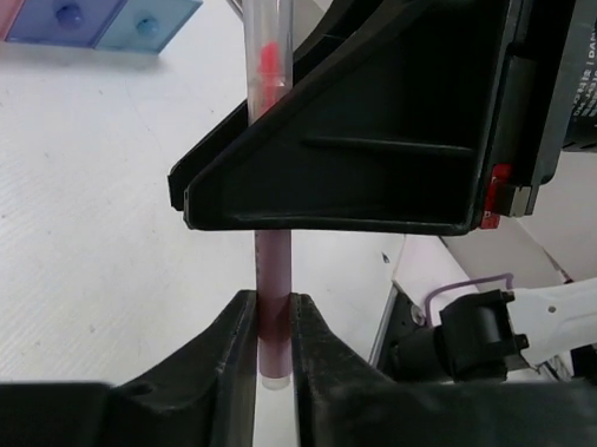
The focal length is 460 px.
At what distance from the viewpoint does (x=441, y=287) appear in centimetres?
70.5

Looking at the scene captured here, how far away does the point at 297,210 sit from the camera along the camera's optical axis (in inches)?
4.93

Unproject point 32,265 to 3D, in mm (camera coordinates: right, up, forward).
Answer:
(-169, -27, 288)

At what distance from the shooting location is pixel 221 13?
583mm

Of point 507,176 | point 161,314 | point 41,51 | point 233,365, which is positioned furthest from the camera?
point 41,51

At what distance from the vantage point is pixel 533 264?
0.73m

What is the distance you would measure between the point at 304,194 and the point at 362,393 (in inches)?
3.72

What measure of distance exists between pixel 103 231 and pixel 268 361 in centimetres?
23.7

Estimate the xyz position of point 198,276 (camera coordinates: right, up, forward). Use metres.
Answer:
(-0.083, -0.044, 0.381)

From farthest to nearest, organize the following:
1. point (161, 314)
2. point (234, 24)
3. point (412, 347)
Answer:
1. point (234, 24)
2. point (412, 347)
3. point (161, 314)

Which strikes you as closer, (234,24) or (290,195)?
(290,195)

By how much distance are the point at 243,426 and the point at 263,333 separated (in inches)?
1.65

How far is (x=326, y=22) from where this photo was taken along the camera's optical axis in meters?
0.15

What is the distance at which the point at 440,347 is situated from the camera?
0.47m

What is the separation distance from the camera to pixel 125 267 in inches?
13.25

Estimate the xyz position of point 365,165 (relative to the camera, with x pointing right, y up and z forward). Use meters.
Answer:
(0.018, 0.016, 0.130)

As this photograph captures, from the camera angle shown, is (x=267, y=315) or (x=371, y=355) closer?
(x=267, y=315)

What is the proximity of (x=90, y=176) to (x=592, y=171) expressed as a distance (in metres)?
0.63

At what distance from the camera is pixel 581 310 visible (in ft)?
1.31

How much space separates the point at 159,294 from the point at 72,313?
0.07 metres

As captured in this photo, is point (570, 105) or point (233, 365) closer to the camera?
point (233, 365)

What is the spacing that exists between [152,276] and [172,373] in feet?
0.93

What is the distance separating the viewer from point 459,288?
2.447ft
